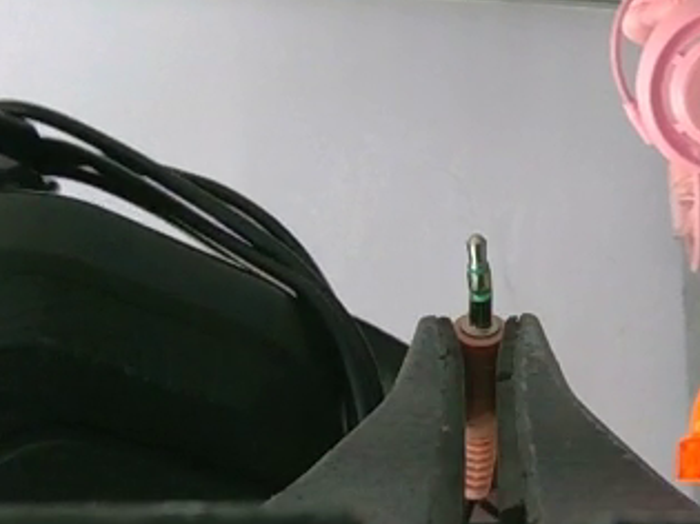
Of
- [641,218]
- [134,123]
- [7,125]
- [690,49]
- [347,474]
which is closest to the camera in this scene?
[347,474]

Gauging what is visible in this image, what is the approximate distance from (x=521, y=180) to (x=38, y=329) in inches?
30.64

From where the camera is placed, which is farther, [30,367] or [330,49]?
[330,49]

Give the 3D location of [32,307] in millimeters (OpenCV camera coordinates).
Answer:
(-51, 7, 166)

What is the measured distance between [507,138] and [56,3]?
1.523 feet

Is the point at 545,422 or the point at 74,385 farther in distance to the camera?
the point at 74,385

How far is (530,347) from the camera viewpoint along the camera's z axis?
0.126 metres

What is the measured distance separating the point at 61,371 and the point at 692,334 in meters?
0.667

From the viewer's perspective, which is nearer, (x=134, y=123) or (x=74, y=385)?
(x=74, y=385)

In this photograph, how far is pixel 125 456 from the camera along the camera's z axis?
16.4 cm

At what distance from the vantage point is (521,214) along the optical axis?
0.896 m

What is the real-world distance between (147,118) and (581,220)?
42.3 cm

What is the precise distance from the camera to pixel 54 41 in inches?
38.47

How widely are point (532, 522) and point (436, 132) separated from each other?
871mm

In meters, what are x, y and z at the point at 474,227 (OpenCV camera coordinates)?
(0.119, -0.032, 0.895)

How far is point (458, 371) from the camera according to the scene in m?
0.118

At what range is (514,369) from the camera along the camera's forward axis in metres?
0.117

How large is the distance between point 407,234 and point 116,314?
73.5 centimetres

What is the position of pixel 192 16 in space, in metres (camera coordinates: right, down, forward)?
(-0.152, -0.244, 0.979)

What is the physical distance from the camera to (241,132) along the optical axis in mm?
939

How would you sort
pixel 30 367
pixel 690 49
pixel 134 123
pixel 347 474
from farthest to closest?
pixel 134 123 > pixel 690 49 > pixel 30 367 > pixel 347 474

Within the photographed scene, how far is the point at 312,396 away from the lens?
182mm

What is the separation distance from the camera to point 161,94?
95.4 cm
